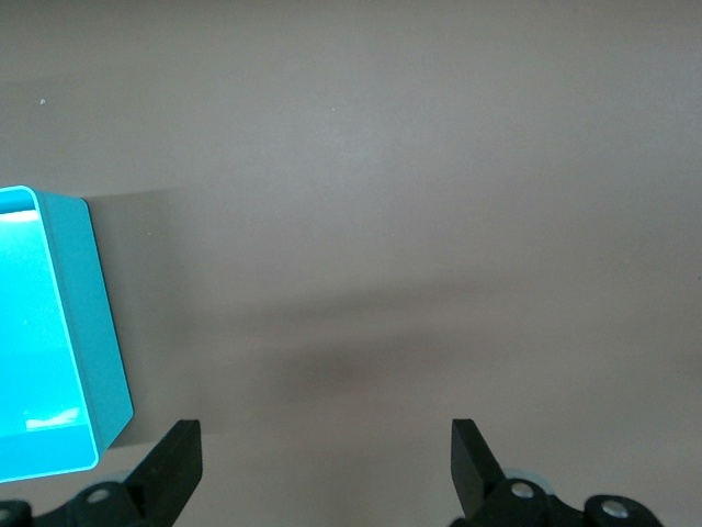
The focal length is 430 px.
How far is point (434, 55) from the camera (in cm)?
51.7
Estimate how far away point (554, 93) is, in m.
0.526
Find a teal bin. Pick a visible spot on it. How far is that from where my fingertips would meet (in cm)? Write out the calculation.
Where the fingertips would meet: pixel (327, 429), depth ≈ 16.4 cm
Teal bin: pixel (64, 394), depth ≈ 57.3 cm
Ahead = object depth - fingertip depth = 57.3 - 16.4 = 40.9 cm
Right of the fingertips ≈ -38.4 cm
Down from the fingertips ≈ 11.0 cm
Straight-line distance = √(ahead² + right² + down²) = √(40.9² + (-38.4)² + 11.0²) = 57.2 cm
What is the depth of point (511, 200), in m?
0.544
